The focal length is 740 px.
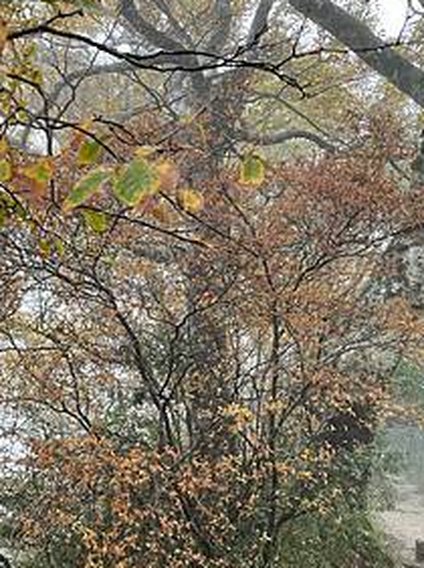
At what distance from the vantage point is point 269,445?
19.0ft

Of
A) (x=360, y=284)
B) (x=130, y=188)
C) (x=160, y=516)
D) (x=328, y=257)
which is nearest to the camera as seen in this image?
(x=130, y=188)

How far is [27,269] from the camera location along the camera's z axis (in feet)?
17.5

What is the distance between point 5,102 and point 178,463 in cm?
374

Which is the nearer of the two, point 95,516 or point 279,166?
point 95,516

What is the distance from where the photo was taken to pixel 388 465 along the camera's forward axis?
9.72 meters

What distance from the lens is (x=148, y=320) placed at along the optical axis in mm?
6279

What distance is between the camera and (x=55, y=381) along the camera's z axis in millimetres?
5421

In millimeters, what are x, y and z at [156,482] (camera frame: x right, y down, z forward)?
(-395, 1417, 5140)

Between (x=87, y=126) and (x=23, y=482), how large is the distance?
4.45 metres

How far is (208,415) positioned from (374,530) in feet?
11.2

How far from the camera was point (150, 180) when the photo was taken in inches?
54.2

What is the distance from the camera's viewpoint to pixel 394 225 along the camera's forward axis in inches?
263

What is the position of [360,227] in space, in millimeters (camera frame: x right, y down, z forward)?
(1189, -439, 6266)

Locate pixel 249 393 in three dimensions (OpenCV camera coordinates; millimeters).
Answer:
(344, 1032, 6921)

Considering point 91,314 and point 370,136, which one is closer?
point 91,314

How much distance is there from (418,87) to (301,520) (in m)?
6.08

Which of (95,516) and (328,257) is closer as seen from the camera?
(95,516)

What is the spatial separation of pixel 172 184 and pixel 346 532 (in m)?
6.79

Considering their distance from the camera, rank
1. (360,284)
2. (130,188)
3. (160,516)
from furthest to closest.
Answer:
(360,284)
(160,516)
(130,188)

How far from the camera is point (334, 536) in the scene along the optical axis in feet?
24.3

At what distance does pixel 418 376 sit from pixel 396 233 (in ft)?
22.0

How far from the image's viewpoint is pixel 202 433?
5.72 metres
